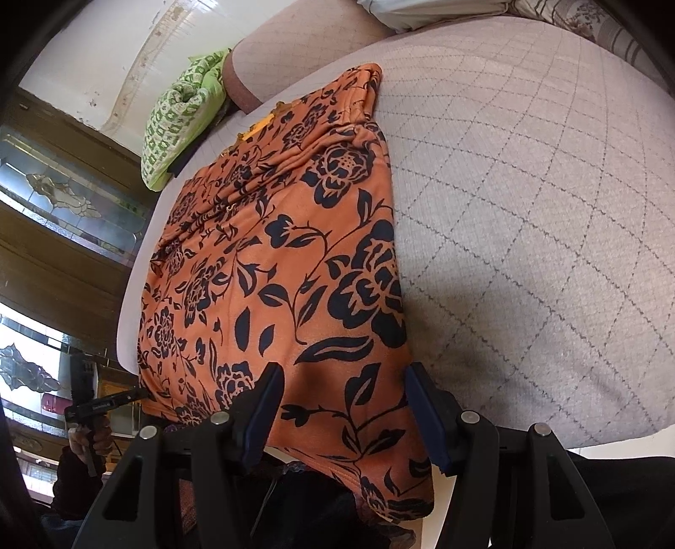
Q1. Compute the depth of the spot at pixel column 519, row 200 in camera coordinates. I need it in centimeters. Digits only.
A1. 10.7

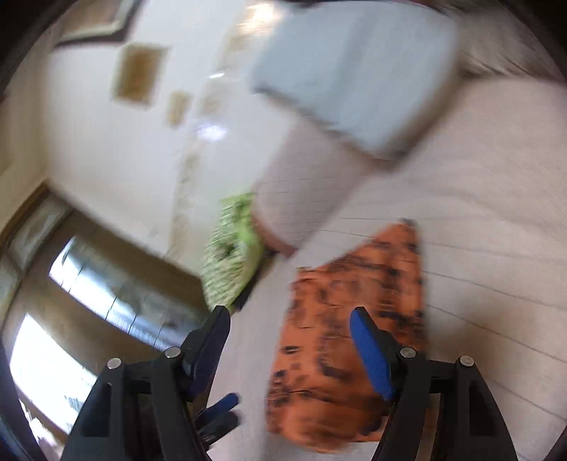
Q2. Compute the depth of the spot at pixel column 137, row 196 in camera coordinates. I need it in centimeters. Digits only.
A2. 104.8

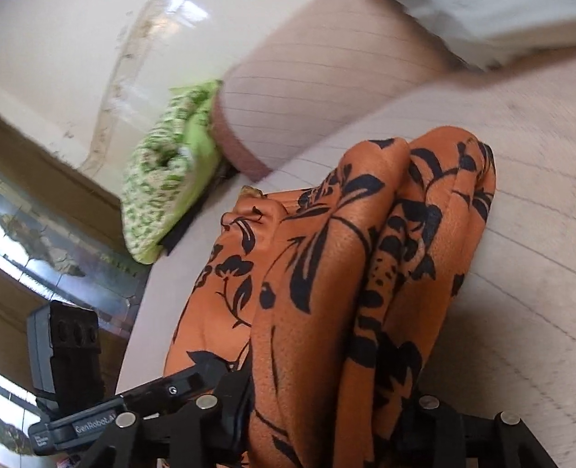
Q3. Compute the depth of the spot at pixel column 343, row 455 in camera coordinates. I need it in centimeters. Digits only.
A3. 5.5

